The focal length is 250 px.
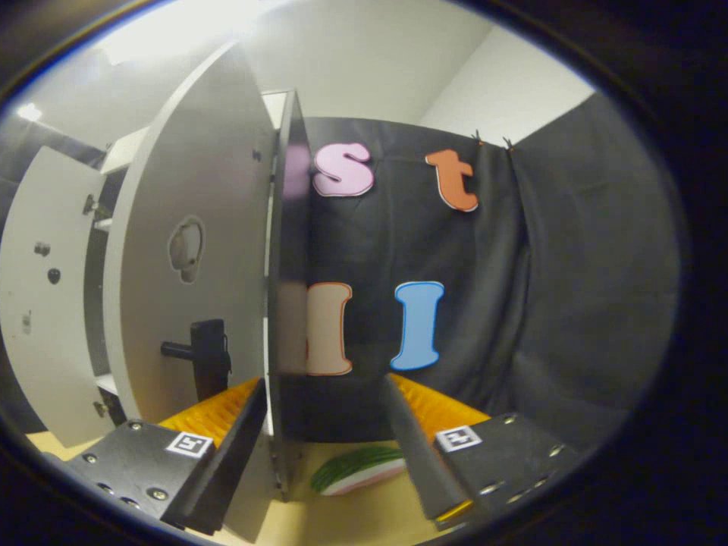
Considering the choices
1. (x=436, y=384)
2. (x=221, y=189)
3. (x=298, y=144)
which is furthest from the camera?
(x=436, y=384)

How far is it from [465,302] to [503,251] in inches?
10.63

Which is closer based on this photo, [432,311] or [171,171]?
[171,171]

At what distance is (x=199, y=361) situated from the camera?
0.10 m

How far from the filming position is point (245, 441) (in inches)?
2.89

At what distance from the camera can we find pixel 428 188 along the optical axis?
2.609ft

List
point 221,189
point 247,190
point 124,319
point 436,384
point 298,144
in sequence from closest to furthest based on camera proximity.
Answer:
point 124,319 < point 221,189 < point 247,190 < point 298,144 < point 436,384

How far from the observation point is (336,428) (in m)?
0.69

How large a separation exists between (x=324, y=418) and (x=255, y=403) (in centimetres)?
75.0

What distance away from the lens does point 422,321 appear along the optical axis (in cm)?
75.4

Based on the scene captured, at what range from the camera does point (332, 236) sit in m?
0.72

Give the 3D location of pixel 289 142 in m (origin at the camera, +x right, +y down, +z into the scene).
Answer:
(-0.119, -0.263, 0.356)

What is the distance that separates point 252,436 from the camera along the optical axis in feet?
0.28

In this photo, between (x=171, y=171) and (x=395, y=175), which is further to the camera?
(x=395, y=175)

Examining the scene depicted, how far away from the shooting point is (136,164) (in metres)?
0.07

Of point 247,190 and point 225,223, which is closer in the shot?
point 225,223

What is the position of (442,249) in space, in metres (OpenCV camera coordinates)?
(0.264, -0.087, 0.782)

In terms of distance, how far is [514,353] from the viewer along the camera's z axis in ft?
2.56

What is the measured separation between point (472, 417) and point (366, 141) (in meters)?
0.94

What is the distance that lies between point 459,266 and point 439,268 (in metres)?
0.08

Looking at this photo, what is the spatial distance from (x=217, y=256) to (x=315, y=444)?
83.5 centimetres

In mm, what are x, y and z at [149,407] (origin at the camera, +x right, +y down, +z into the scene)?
(-110, 84, 72)

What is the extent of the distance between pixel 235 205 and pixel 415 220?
0.65 metres
